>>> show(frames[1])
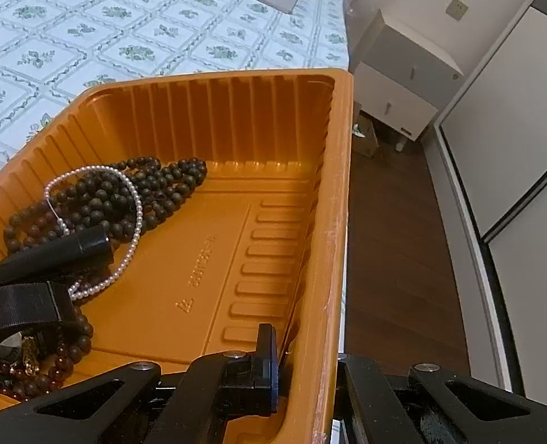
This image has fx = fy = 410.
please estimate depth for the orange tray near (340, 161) Around 17.3 cm.
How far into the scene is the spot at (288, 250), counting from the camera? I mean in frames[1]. Approximately 22.9 cm.
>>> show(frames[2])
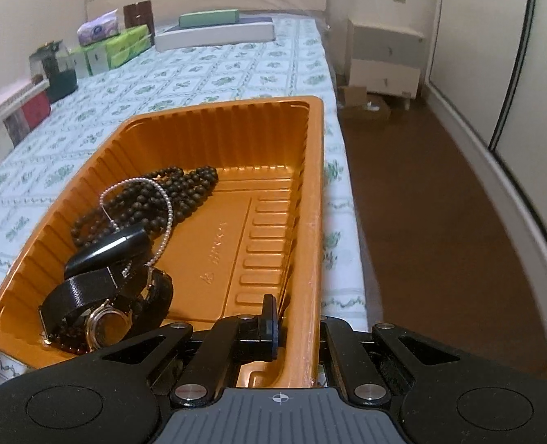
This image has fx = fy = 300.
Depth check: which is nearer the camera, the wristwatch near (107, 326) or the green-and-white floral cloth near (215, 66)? The wristwatch is closer to the camera.
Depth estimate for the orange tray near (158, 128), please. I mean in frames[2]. I'd say 28.6 cm.
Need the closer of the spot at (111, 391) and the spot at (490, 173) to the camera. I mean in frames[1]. Looks like the spot at (111, 391).
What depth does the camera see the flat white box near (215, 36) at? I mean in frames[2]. Roughly 74.6 cm.
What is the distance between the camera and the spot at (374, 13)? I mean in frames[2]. The depth is 145.0 cm.
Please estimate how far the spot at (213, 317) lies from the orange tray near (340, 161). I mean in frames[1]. About 9.5 cm, straight-line.
